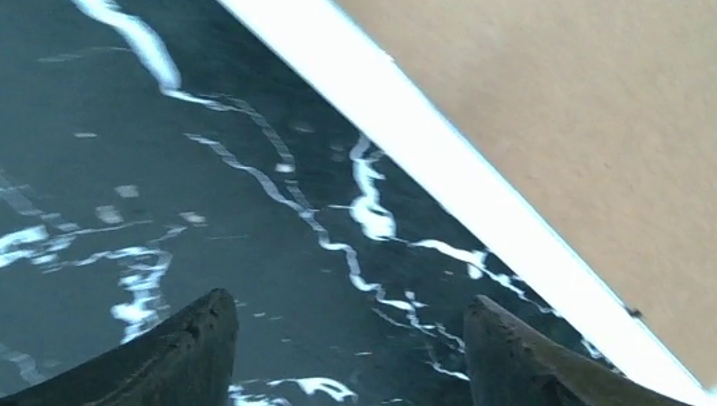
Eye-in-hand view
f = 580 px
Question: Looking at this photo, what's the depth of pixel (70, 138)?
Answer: 7.2 in

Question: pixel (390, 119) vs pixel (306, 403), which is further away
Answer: pixel (306, 403)

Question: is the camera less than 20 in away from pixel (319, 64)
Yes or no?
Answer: yes

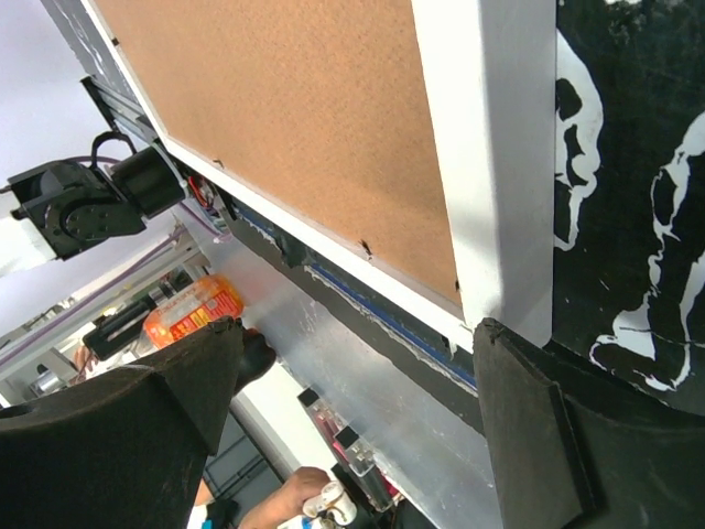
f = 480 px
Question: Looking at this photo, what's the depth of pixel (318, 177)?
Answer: 8.2 in

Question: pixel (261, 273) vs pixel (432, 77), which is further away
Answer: pixel (261, 273)

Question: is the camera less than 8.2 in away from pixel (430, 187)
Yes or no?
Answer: yes

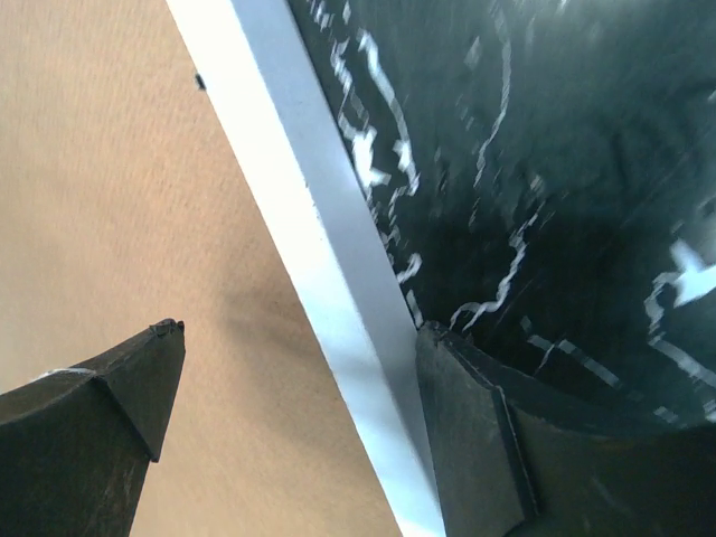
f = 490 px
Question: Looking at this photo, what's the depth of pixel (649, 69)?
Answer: 4.1 in

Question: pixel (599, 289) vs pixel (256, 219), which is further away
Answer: pixel (256, 219)

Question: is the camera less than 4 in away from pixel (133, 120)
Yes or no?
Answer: no

